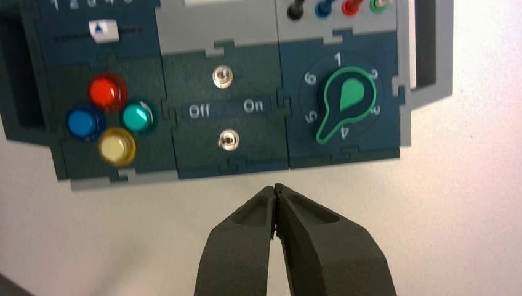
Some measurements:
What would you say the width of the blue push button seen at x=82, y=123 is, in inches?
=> 0.9 inches.
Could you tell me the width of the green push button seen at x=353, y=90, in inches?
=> 0.7 inches.
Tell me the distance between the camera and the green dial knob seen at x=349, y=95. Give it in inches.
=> 8.1 inches.
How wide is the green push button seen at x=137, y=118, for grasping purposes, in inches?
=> 0.9 inches.
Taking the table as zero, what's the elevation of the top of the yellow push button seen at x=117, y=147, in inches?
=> 3.6 inches.
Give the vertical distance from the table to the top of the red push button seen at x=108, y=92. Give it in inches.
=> 3.6 inches.
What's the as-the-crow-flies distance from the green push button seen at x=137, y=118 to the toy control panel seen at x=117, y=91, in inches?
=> 1.1 inches.
